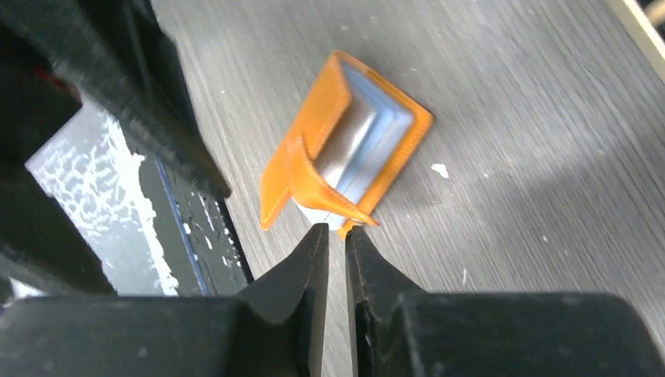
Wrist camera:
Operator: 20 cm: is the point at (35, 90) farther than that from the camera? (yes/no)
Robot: no
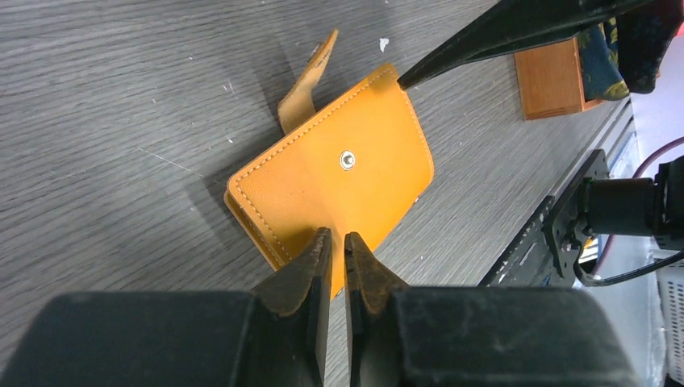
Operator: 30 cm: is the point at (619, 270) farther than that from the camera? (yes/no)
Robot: yes
